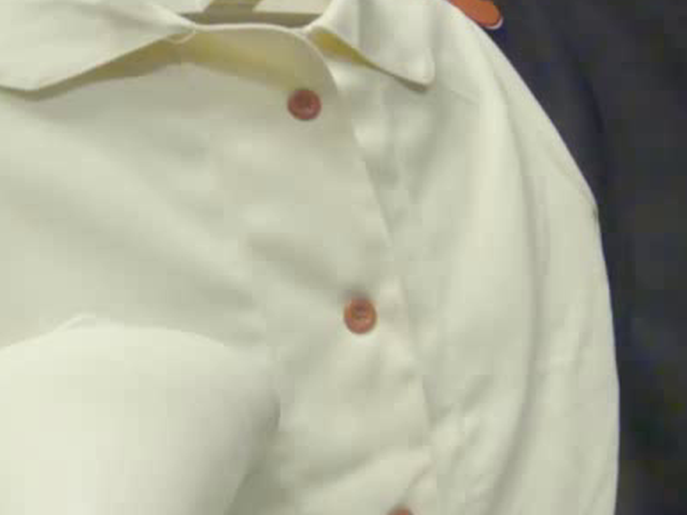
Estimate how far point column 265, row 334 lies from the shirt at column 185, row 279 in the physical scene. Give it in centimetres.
3.7 centimetres
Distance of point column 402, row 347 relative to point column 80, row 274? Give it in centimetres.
12.9 centimetres
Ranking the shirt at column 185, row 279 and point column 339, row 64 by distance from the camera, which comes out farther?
Point column 339, row 64
